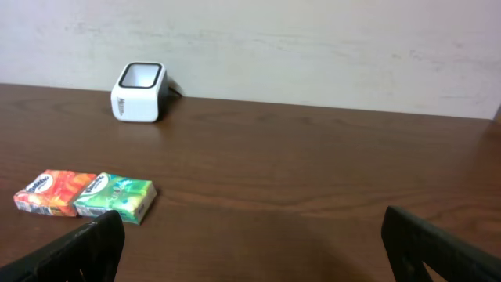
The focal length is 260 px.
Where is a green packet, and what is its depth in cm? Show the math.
Position in the image: (122, 194)
Edge pixels: (83, 192), (151, 202)
Size in the image = sqrt((151 - 83)^2 + (202 - 192)^2) = 69 px
Physical size: about 7.6 cm
Depth = focal length * physical size / size in the image = 260 * 7.6 / 69 = 28.6 cm
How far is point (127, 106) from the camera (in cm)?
47.7
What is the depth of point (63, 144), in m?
0.419
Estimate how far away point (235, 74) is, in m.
0.567
